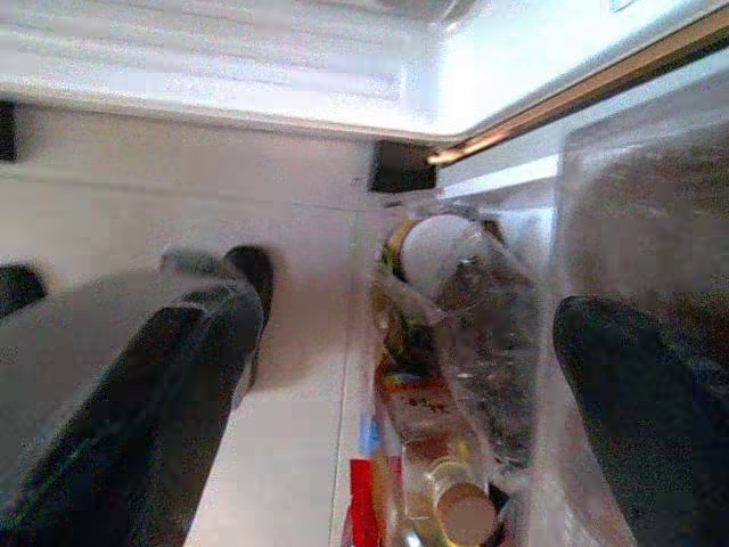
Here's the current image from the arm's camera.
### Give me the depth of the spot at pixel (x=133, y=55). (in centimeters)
32.3 centimeters.

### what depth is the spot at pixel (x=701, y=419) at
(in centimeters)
6.0 centimeters.

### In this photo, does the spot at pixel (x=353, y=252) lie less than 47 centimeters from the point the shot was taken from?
No.

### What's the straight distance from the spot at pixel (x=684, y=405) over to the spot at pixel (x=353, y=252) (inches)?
22.4 inches.

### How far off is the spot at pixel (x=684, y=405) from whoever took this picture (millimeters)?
65 millimeters.

